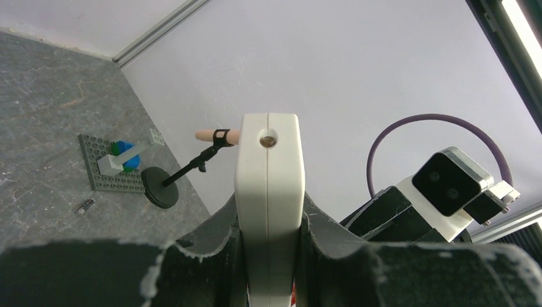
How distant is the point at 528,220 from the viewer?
0.757 metres

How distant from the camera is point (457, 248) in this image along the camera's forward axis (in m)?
0.035

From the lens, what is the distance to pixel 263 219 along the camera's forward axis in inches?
3.28

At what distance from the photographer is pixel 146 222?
601 millimetres

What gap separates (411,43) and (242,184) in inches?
33.42

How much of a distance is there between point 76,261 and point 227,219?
2.45 inches

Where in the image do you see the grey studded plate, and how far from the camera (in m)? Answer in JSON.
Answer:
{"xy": [121, 182], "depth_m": 0.591}

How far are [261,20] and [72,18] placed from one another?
474 millimetres

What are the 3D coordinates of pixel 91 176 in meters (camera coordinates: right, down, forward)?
(-0.358, 0.045, 0.530)

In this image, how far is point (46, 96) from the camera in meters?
0.541

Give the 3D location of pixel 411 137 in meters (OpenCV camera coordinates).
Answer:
(0.395, -0.046, 0.792)

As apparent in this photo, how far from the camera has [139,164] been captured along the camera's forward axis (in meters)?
0.678

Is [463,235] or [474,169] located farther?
[463,235]

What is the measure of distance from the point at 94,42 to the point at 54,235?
56.7 cm

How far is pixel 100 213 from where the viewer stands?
51.2cm

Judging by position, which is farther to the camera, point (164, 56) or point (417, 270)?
point (164, 56)

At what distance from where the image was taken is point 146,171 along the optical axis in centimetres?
67.1
